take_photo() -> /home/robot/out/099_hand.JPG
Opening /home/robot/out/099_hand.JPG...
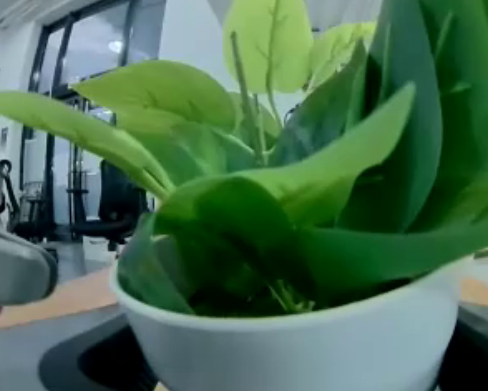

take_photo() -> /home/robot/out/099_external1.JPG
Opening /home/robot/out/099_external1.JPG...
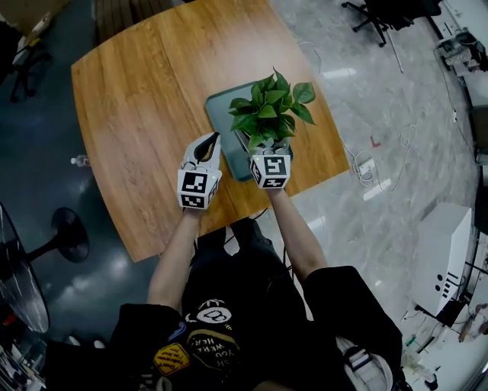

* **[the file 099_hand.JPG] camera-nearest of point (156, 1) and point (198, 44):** point (198, 44)
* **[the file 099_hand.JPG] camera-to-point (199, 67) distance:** 3.1 meters
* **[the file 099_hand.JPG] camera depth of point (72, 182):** 4.0 meters
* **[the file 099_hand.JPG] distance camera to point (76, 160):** 4.0 meters
